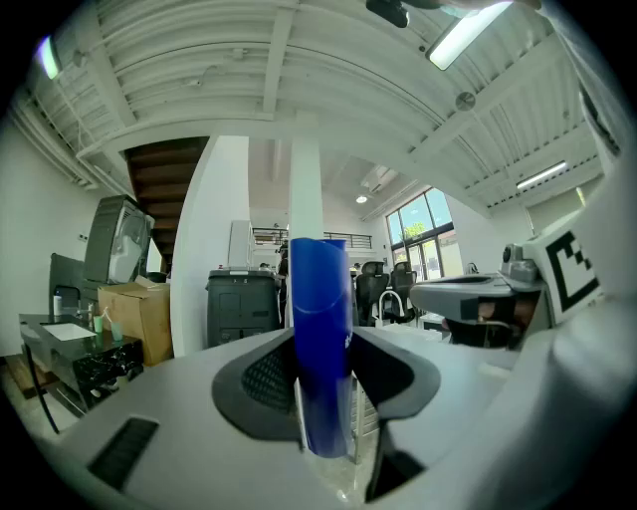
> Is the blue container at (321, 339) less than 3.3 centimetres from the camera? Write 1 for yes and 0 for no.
0
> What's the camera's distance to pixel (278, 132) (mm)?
I'd say 1232 millimetres.
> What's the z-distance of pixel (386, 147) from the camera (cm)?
Roughly 160.6 centimetres.
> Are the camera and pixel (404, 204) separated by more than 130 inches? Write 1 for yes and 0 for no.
1
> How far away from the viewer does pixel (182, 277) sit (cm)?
The depth is 82.3 centimetres.
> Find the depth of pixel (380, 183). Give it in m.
5.649 metres.
